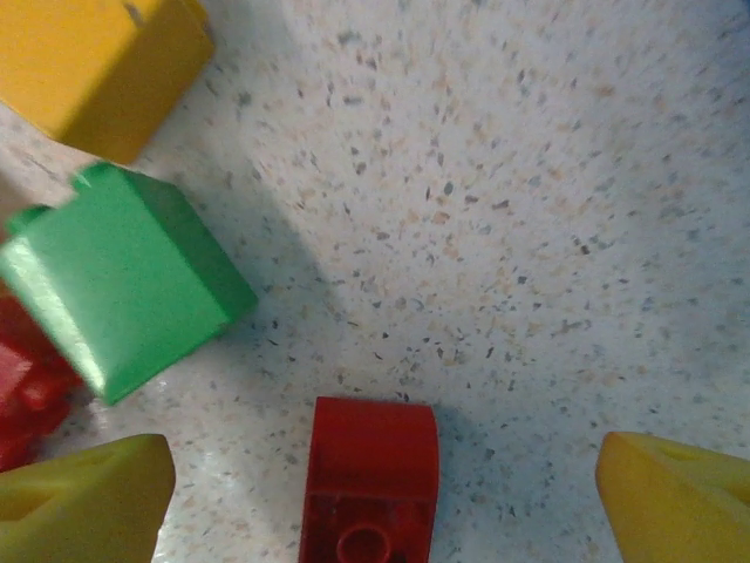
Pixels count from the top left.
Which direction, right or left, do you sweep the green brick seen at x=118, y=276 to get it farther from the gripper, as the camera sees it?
Left.
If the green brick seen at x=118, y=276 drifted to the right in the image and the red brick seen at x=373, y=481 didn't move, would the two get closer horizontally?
Yes.
